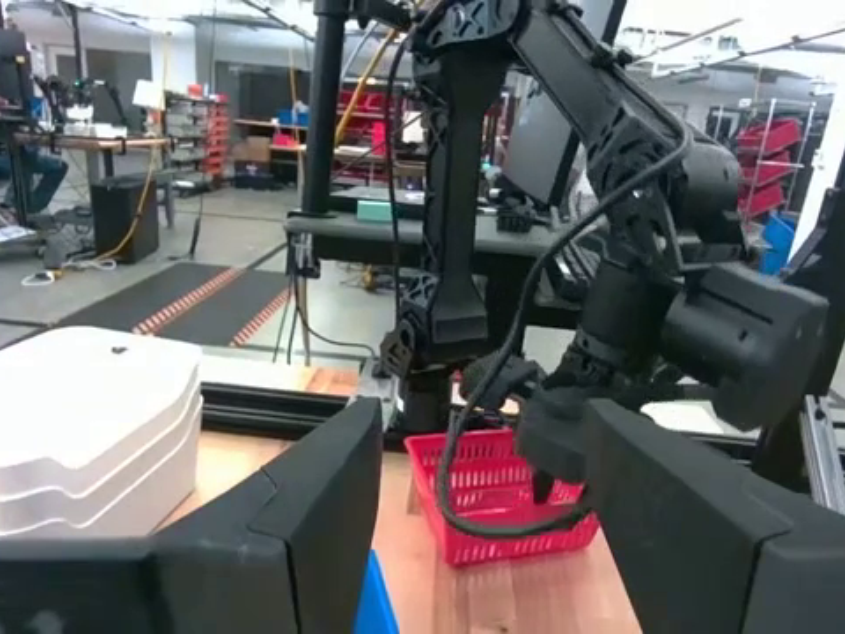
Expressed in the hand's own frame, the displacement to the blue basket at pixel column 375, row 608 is 4.2 cm to the left, 19.6 cm down and 14.0 cm forward.
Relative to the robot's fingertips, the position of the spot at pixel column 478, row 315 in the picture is higher.
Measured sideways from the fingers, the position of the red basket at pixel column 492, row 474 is 4.3 cm to the right.
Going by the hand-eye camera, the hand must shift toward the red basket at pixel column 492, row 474 down.
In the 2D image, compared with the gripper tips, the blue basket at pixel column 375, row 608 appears lower.
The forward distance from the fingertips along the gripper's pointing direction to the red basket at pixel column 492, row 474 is 34.8 cm.
